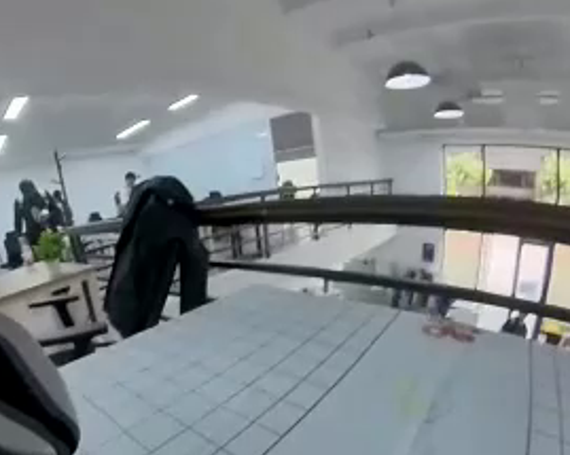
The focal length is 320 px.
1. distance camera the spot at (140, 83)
9.1 feet.
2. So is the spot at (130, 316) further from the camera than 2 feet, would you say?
Yep.
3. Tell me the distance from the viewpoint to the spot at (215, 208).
3.9 feet.
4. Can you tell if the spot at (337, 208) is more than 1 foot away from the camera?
Yep.
